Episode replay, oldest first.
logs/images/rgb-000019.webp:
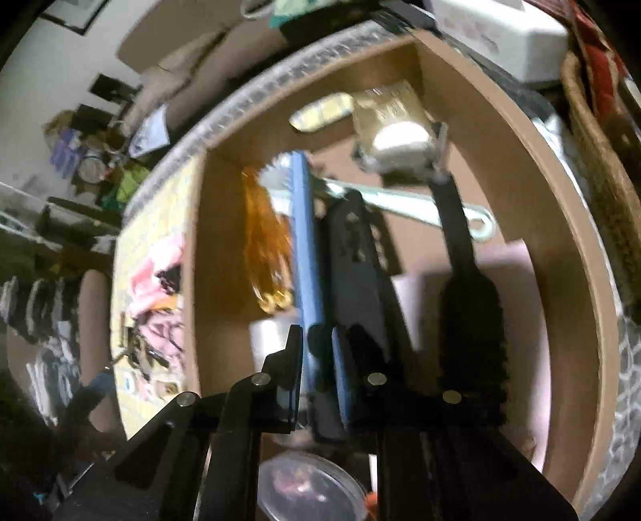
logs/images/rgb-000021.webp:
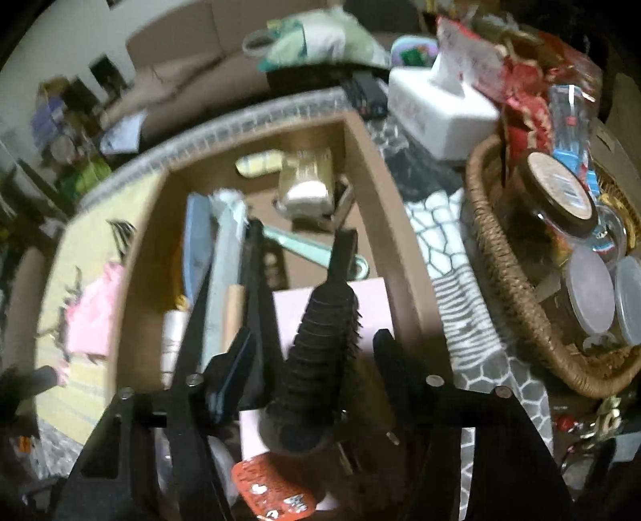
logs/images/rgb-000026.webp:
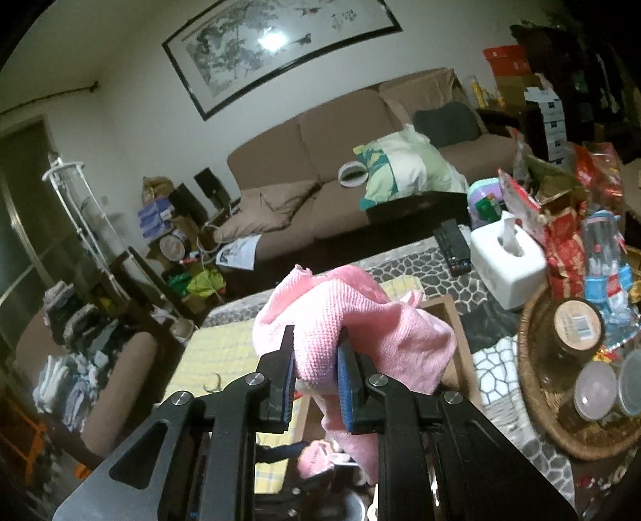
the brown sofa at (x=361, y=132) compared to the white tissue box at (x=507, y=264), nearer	The white tissue box.
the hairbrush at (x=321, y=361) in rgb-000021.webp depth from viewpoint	0.12 m.
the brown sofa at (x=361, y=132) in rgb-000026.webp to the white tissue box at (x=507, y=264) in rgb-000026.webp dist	1.34 m.
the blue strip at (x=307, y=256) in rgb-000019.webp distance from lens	0.16 m.
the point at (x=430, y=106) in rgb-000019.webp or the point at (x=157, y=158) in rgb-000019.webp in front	The point at (x=430, y=106) in rgb-000019.webp.
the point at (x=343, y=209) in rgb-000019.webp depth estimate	0.16 m.
